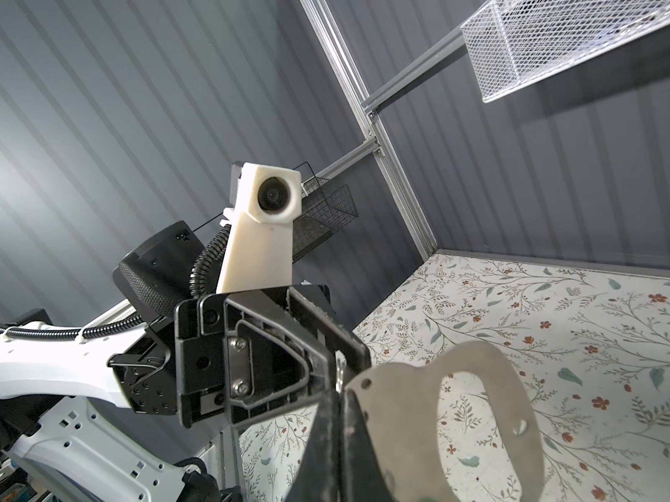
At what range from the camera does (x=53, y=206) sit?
57.1 cm

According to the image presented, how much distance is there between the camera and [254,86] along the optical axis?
0.70 m

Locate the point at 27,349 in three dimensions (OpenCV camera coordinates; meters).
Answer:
(-0.316, 0.095, 0.298)

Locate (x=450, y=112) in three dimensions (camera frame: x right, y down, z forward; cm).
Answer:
(25.7, -29.0, 61.4)

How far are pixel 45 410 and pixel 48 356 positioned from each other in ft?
0.41

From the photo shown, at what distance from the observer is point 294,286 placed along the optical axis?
182mm

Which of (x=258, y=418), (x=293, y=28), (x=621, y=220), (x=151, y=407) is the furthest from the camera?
(x=293, y=28)

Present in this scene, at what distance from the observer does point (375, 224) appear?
869 mm

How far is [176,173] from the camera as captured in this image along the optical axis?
646mm

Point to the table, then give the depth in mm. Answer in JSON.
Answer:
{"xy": [605, 347], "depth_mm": 394}

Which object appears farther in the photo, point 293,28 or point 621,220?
point 293,28

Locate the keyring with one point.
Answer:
(397,413)

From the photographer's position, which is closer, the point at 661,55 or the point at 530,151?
the point at 661,55

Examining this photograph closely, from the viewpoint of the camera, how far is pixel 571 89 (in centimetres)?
42.6

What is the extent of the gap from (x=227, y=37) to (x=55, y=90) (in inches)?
14.40

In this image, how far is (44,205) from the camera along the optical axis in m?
0.57

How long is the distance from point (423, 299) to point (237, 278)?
2.036 ft

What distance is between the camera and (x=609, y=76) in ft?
1.26

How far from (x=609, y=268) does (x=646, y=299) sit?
0.307ft
